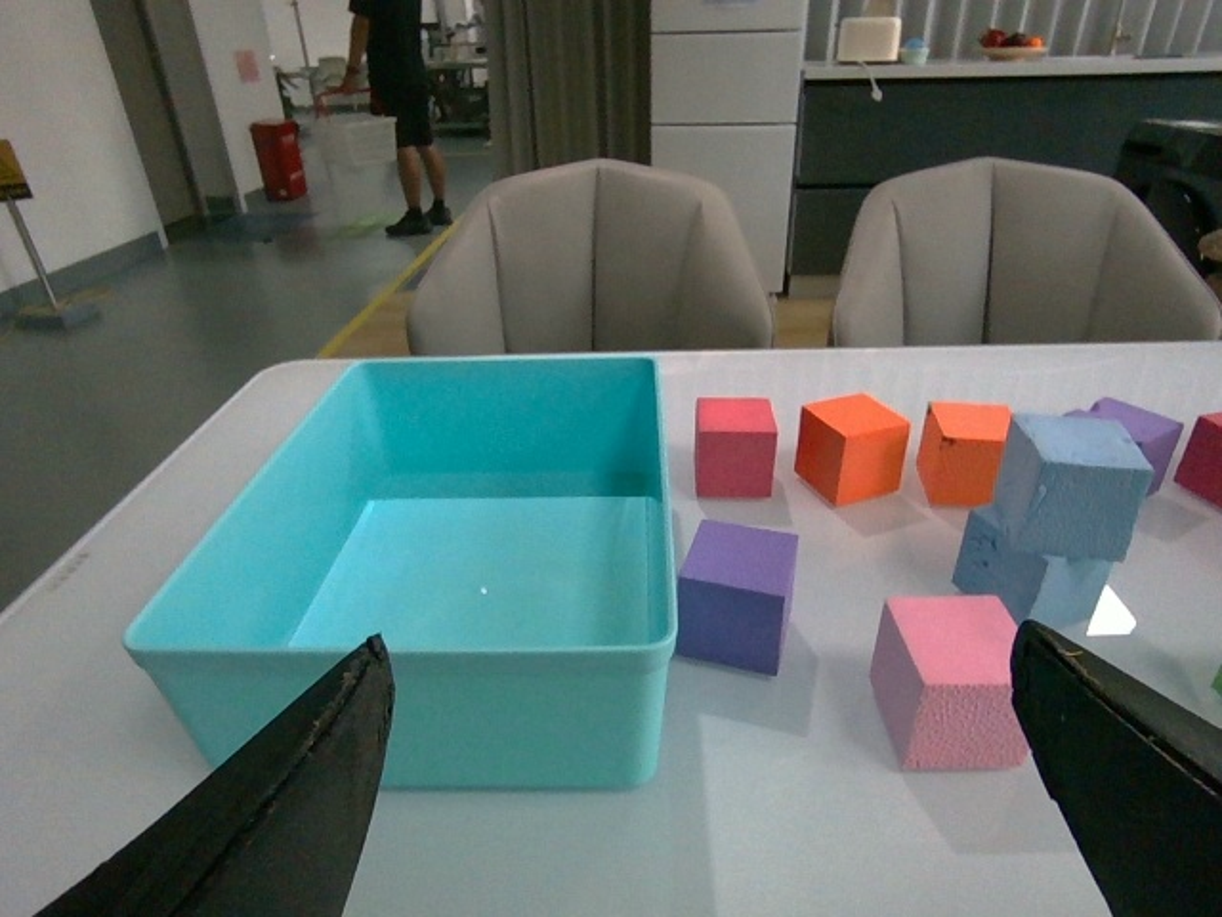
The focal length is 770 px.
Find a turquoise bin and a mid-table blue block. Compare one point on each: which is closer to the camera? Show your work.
Turquoise bin: pixel (468, 511), depth ≈ 59.5 cm
Mid-table blue block: pixel (736, 577), depth ≈ 41.2 cm
Comparison: 41.2 < 59.5
Closer to the camera: mid-table blue block
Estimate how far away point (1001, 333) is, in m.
1.110
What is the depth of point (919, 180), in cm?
107.2
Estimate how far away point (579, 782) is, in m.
0.367
